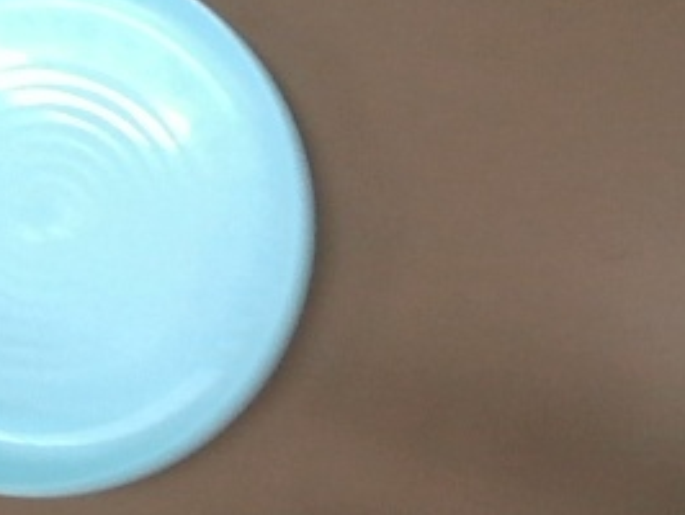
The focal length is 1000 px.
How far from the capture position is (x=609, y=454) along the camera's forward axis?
36.9 centimetres

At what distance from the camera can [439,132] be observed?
14.35 inches

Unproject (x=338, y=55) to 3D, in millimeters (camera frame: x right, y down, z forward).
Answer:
(-1, -72, 363)

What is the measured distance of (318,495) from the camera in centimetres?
36.6

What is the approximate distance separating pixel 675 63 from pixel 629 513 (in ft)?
0.559

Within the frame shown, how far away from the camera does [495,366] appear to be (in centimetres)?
36.7

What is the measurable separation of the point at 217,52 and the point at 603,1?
0.141m

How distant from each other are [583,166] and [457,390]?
9.5 cm

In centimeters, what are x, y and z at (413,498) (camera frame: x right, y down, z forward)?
(2.7, 9.0, 36.7)

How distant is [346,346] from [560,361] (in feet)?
0.263

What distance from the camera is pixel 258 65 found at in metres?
0.359

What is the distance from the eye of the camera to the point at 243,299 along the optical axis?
35.4cm

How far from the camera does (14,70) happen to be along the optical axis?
1.157 ft

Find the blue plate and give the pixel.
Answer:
(24, 215)

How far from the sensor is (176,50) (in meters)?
0.352
